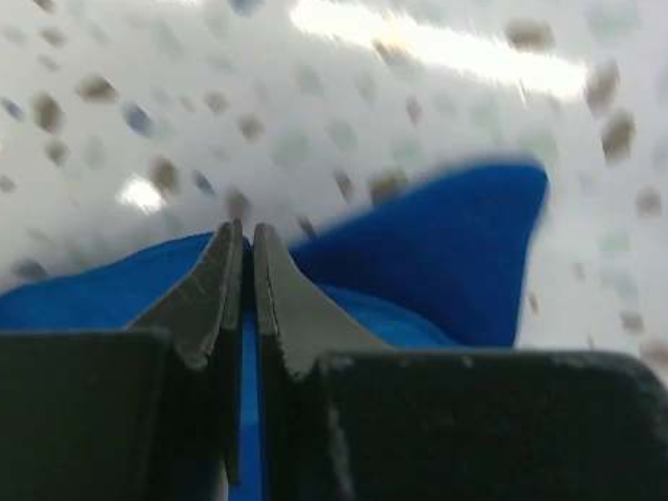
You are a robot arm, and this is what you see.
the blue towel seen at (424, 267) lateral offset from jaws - 0.082 m right
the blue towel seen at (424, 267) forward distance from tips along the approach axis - 0.055 m
